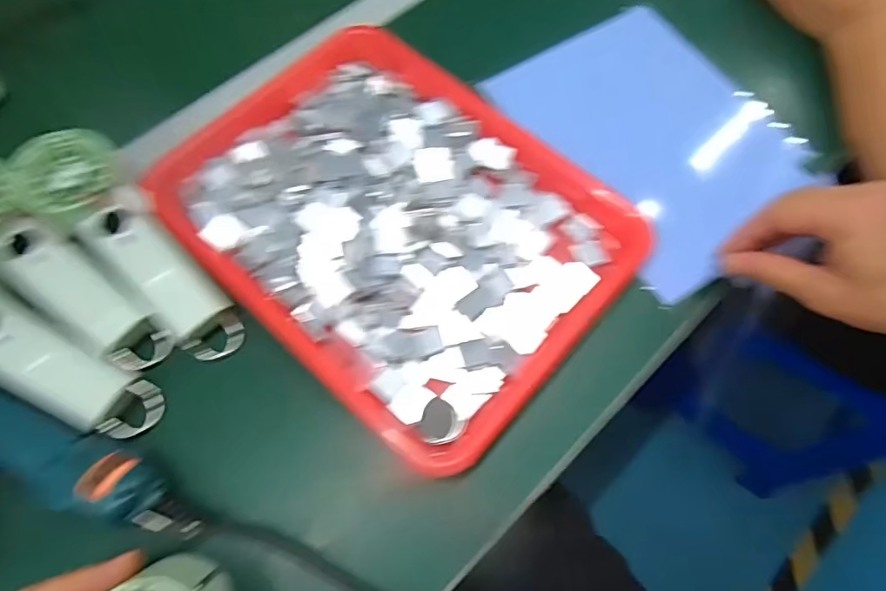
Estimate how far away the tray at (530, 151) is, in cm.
39.0
